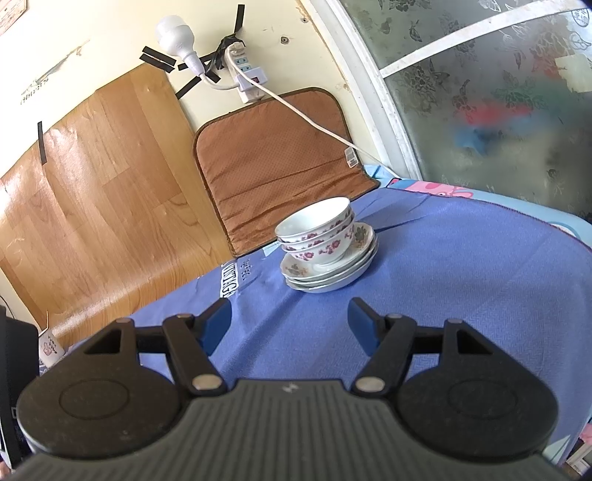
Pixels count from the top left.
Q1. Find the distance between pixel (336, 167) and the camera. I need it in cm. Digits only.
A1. 66.6

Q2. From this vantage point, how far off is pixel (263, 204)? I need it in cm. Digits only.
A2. 64.3

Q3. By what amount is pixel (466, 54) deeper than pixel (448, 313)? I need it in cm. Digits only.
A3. 13.1

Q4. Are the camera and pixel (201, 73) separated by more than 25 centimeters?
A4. Yes.

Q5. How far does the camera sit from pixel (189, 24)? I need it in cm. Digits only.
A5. 51.9

